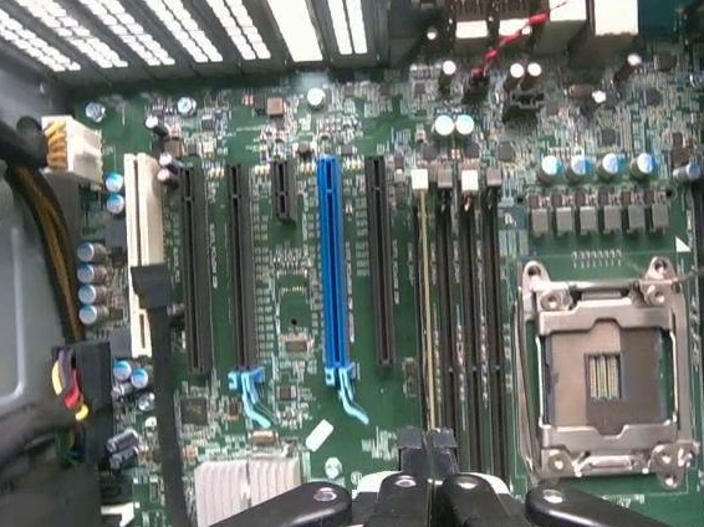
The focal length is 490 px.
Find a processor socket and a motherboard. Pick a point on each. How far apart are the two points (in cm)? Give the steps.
Processor socket: pixel (603, 363), depth: about 21.4 cm
Motherboard: pixel (423, 245), depth: about 20.9 cm
Gap across the image: about 9.4 cm
Depth gap = 21.4 - 20.9 = 0.5 cm
Straight-line distance = sqrt(gap across the image^2 + depth gap^2) = sqrt(9.4^2 + 0.5^2) = 9.4 cm
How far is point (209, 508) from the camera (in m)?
0.21
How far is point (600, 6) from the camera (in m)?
0.19
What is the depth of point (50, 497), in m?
0.17
